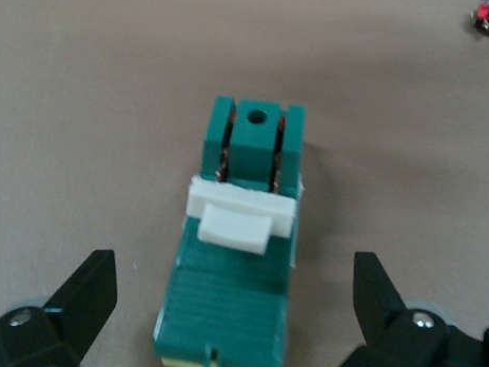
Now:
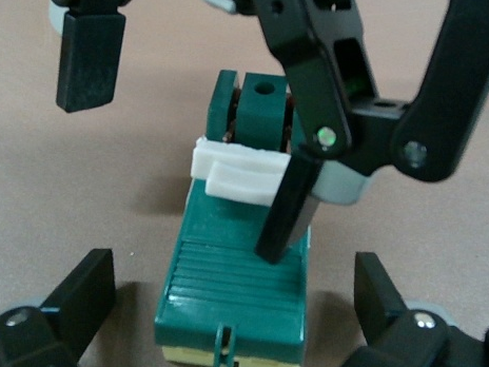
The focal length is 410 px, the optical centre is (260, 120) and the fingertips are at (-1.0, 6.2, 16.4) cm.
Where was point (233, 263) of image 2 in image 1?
[221, 289]
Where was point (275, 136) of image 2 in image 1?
[266, 166]
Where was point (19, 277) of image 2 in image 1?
[25, 275]
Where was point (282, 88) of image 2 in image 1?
[274, 116]
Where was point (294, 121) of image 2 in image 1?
[283, 151]
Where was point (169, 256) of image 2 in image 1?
[169, 267]
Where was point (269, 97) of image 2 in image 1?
[261, 127]
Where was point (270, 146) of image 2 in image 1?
[261, 176]
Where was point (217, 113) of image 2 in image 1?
[212, 143]
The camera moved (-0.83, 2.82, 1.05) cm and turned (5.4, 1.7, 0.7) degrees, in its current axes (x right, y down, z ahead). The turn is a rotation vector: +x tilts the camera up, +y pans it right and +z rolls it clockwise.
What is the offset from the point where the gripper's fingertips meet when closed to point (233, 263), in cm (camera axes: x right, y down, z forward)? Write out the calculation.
In image 1: (221, 289)
Lens distortion: small
Without the rotation = (221, 289) rotated by (-5.4, -1.7, -0.7) degrees = (209, 337)
Parallax in y = 337 - 263 = 74 px
Pixels from centre = 337 - 120 = 217 px
Depth = (focal length * move down - pixels from centre * move ahead) / parallax = (410 * 2.82 - 217 * 1.05) / 74 = (1156.2 - 227.85) / 74 = 928.35 / 74 = 12.5 cm
Right of the camera = (x - centre x) * depth / focal length = (233 - 260) * 12.5 / 410 = -0.8 cm
Down from the camera = (y - centre y) * depth / focal length = (263 - 120) * 12.5 / 410 = 4.4 cm
Offset = (right, down, depth) - fingertips = (-0.8, 4.4, 12.5) - (-1.0, 6.2, 16.4) = (0.2, -1.8, -3.9) cm
Between the fingers? no
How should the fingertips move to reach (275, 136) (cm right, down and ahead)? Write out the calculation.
In image 1: (266, 166)
Lens distortion: small
Without the rotation = (266, 166) rotated by (-5.4, -1.7, -0.7) degrees = (255, 206)
Parallax in y = 206 - 136 = 70 px
Pixels from centre = 206 - 120 = 86 px
Depth = (focal length * move down - pixels from centre * move ahead) / parallax = (410 * 2.82 - 86 * 1.05) / 70 = (1156.2 - 90.3) / 70 = 1065.9 / 70 = 15.2 cm
Right of the camera = (x - centre x) * depth / focal length = (275 - 260) * 15.2 / 410 = 0.6 cm
Down from the camera = (y - centre y) * depth / focal length = (136 - 120) * 15.2 / 410 = 0.6 cm
Offset = (right, down, depth) - fingertips = (0.6, 0.6, 15.2) - (-1.0, 6.2, 16.4) = (1.6, -5.6, -1.2) cm
Between the fingers? no
